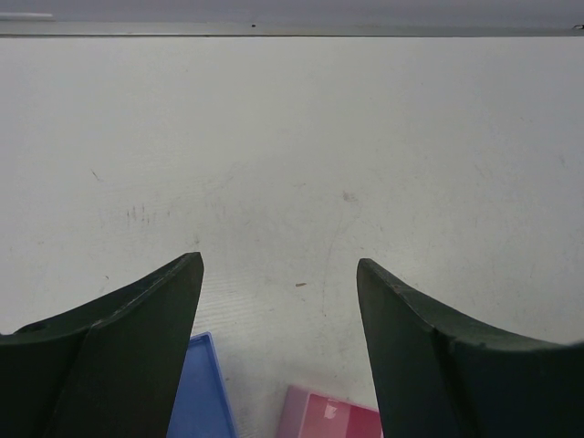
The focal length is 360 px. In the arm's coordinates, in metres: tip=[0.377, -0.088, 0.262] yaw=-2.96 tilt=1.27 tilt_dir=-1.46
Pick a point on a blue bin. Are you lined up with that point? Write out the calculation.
Blue bin: at (202, 411)
Going straight down, the gripper lands at: (231, 324)
Error right in the picture ≈ -0.022 m
Error up in the picture ≈ -0.081 m
Picture right, in the arm's axes = (cos(yaw), sin(yaw)) = (cos(-2.96), sin(-2.96)) = (-0.984, -0.181)
Picture up, in the arm's axes = (-sin(yaw), cos(yaw)) = (0.181, -0.984)
Move = error right × picture right + error up × picture up = -0.022 × (-0.984, -0.181) + (-0.081) × (0.181, -0.984) = (0.007, 0.084) m
New position = tip + move = (0.377, -0.088) + (0.007, 0.084) = (0.384, -0.004) m
Length of the move = √(0.007² + 0.084²) = 0.084 m
Lined up (within 0.02 m)? 0.084 ≥ 0.02, so no
